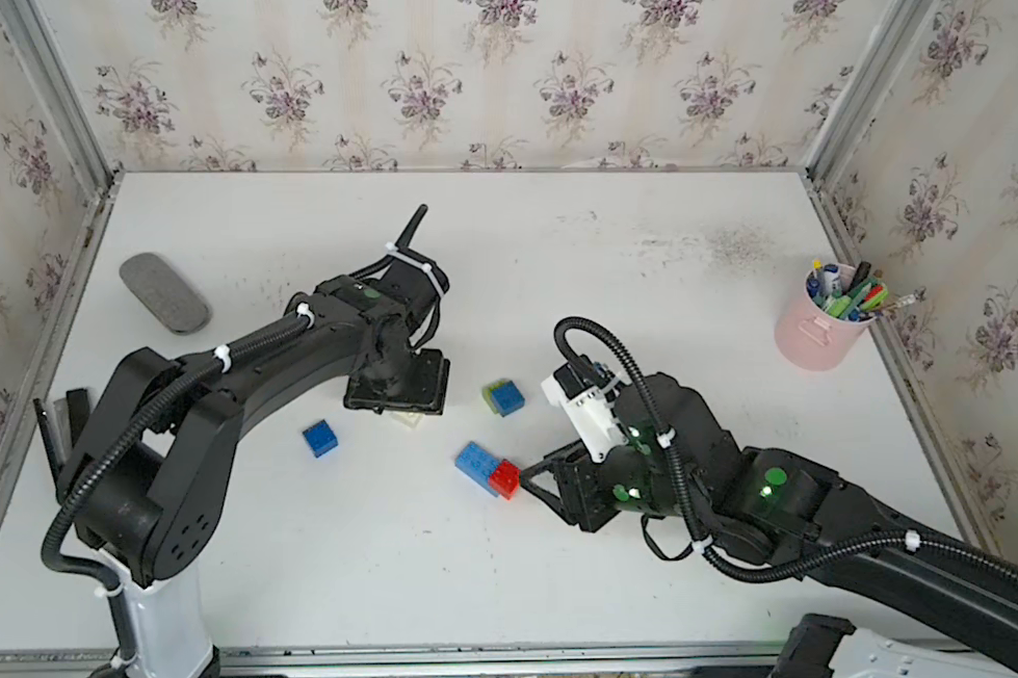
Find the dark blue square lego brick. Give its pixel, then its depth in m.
(507, 395), 0.931 m
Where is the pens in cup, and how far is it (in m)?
(837, 288), 0.964 m
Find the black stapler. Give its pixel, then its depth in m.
(64, 421), 0.914 m
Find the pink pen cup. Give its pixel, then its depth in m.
(809, 339), 0.947 m
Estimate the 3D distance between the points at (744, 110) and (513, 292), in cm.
47.8
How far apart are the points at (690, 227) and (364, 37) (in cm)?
56.1
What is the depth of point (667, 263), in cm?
111.0
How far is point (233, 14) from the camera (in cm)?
105.3
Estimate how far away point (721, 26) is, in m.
1.077
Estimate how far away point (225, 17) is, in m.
1.058
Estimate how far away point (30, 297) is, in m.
1.061
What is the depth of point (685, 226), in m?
1.157
